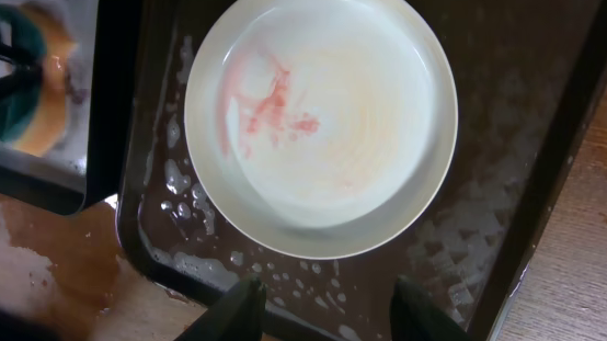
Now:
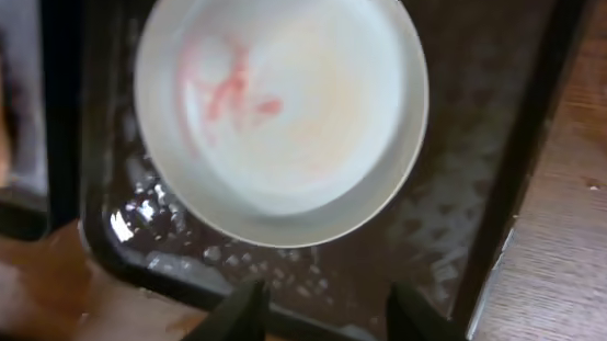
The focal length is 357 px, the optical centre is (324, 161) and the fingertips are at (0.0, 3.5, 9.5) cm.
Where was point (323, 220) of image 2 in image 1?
[347, 237]
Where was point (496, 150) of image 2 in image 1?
[519, 182]
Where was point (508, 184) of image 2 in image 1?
[529, 215]
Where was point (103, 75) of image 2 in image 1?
[156, 83]
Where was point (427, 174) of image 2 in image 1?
[451, 199]
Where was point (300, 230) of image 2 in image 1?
[324, 244]
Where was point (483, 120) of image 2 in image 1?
[508, 152]
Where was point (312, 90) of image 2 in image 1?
[348, 113]
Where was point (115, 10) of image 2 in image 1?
[173, 27]
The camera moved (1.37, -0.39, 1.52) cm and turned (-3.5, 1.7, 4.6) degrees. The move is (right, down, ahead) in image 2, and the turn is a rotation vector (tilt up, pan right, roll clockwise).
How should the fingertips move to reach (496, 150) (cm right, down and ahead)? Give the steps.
Match in image 1: (519, 182)
Lens distortion: small
With the camera's turn undone = (519, 182) rotated by (3.5, -1.7, -4.6) degrees = (506, 145)
Parallax in x = 506 − 496 = 10 px
Pixels from centre = 506 − 324 = 182 px
Depth = (focal length × move right − pixels from centre × move ahead) / parallax = (357 × 1.37 − 182 × 1.52) / 10 = (489.09 − 276.64) / 10 = 212.45 / 10 = 21.2 cm
Right of the camera = (x − centre x) × depth / focal length = (496 − 324) × 21.2 / 357 = 10.2 cm
Down from the camera = (y − centre y) × depth / focal length = (150 − 161) × 21.2 / 357 = -0.7 cm
From the fingertips = (right, down, depth) − fingertips = (10.2, -0.7, 21.2) − (0.0, 3.5, 9.5) = (10.2, -4.2, 11.7) cm
If I closed now, would that point be between the fingertips? no
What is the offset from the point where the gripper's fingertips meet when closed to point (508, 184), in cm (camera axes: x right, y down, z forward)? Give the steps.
Match in image 1: (529, 215)
Lens distortion: small
With the camera's turn undone = (529, 215) rotated by (3.5, -1.7, -4.6) degrees = (517, 176)
Parallax in x = 517 − 508 = 9 px, too small to triangulate
Depth by eye ≈ 21.5 cm
Right of the camera = (x − centre x) × depth / focal length = (508 − 324) × 21.5 / 357 = 11.1 cm
Down from the camera = (y − centre y) × depth / focal length = (184 − 161) × 21.5 / 357 = 1.4 cm
From the fingertips = (right, down, depth) − fingertips = (11.1, 1.4, 21.5) − (0.0, 3.5, 9.5) = (11.1, -2.1, 12.0) cm
If I closed now, would that point be between the fingertips? no
